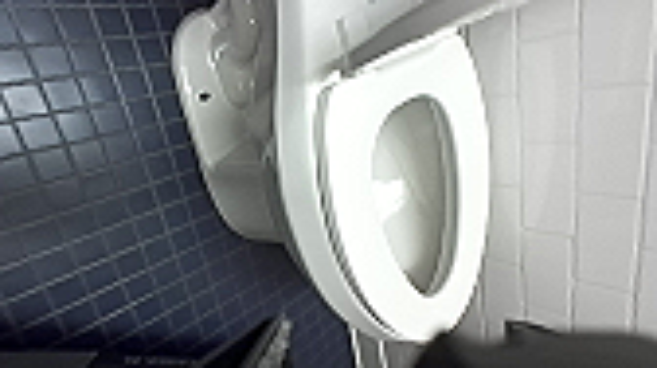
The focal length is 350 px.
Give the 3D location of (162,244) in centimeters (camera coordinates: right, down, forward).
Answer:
(-31.5, 9.9, 68.2)

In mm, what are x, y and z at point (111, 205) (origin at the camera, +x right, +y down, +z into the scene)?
(-377, 21, 620)

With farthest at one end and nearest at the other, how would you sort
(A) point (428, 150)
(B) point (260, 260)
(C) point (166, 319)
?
(B) point (260, 260) → (C) point (166, 319) → (A) point (428, 150)

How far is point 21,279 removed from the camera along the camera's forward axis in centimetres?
54.9

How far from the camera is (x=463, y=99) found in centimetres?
52.5

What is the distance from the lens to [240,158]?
25.11 inches

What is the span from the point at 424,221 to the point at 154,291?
1.723 feet

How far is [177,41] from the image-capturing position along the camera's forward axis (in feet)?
2.096

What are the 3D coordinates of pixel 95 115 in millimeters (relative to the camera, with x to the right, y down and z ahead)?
(-384, -132, 587)

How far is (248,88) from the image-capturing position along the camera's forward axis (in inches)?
26.81

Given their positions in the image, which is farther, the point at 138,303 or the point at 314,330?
the point at 314,330

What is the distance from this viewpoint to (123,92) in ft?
1.986

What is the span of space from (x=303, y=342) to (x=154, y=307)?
42.8cm

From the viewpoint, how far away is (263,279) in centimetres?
84.8

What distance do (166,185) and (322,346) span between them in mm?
636

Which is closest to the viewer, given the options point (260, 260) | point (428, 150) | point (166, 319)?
point (428, 150)

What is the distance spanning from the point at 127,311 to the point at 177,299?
9.3cm

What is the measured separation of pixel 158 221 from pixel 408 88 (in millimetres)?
518

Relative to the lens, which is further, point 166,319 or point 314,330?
point 314,330

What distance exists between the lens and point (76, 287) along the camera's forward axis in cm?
59.2

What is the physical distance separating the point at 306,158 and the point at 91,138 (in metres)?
0.441

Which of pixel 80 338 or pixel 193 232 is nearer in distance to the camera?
pixel 80 338

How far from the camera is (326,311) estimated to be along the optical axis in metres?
1.004
